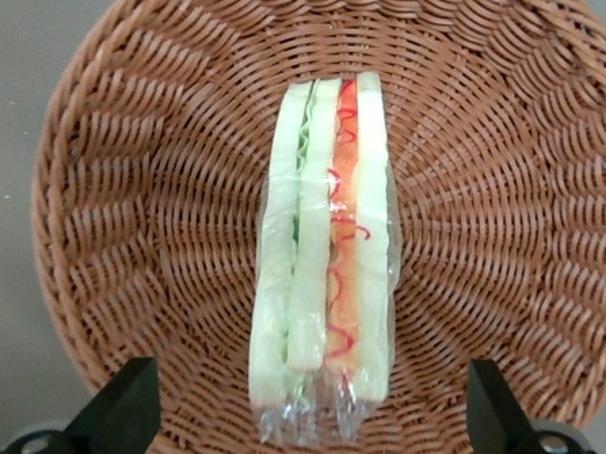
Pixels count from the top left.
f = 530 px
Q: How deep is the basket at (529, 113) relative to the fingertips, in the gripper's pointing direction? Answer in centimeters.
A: 12.6 centimeters
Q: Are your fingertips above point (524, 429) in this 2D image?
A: Yes
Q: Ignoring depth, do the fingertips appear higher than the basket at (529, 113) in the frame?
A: No
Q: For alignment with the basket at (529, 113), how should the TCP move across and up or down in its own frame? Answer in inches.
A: Right by 4.1 inches; up by 3.1 inches
